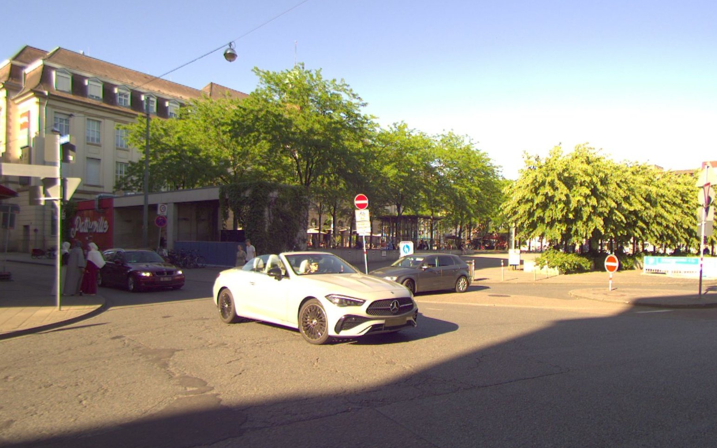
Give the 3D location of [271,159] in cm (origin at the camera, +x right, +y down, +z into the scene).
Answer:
(-736, -517, 3891)

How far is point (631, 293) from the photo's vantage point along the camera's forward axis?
14.2 metres

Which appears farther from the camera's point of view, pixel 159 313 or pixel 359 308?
pixel 159 313

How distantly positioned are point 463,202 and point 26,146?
51.6 meters

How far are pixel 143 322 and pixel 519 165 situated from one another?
22961 millimetres

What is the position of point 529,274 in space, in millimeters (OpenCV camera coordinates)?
(8536, 2423, 22722)

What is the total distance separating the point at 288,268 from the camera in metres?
7.79

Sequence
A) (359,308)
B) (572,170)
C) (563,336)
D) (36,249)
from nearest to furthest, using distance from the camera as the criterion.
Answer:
(359,308), (563,336), (572,170), (36,249)

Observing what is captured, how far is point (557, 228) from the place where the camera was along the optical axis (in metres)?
26.0

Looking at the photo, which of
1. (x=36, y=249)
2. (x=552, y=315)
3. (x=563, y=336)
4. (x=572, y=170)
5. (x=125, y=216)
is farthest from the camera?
(x=36, y=249)

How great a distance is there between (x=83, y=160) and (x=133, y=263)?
47.9 metres

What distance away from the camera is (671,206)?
33.8 meters

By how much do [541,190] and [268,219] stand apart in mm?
15680

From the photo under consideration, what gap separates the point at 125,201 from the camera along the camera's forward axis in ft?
119

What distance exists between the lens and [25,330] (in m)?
8.32

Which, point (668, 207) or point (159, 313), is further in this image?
point (668, 207)

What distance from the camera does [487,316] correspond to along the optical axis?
9.97 m

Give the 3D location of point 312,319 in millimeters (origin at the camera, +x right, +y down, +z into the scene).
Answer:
(-712, 1425, 7014)

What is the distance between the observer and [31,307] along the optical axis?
10.7 meters

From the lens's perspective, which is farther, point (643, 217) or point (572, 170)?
point (643, 217)

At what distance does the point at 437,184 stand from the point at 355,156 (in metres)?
16.1

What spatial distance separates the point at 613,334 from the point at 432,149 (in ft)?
133

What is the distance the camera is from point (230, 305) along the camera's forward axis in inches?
347
